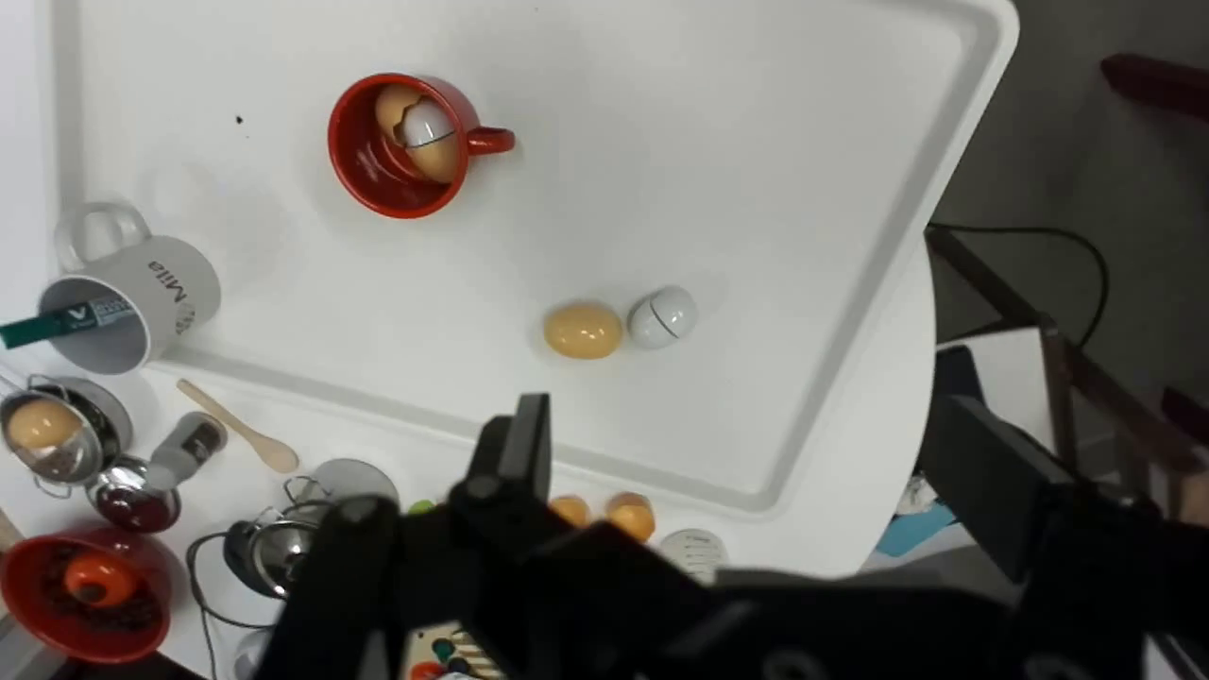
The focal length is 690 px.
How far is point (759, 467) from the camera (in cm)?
63.8
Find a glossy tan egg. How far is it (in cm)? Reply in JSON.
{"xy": [397, 97], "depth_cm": 47.4}
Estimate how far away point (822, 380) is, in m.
0.59
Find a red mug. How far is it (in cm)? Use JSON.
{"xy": [380, 176], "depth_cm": 48.8}
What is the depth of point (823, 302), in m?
0.57
